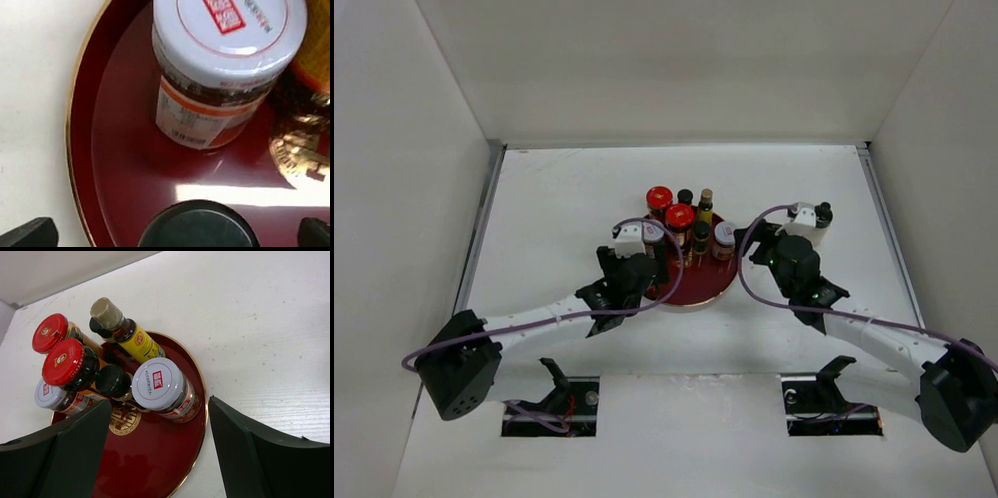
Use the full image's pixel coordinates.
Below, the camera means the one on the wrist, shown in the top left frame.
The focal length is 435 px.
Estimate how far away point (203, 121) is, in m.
0.208
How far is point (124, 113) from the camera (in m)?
0.254
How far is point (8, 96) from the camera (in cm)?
25.2
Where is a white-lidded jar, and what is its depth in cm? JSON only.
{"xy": [228, 14], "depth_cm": 16.8}
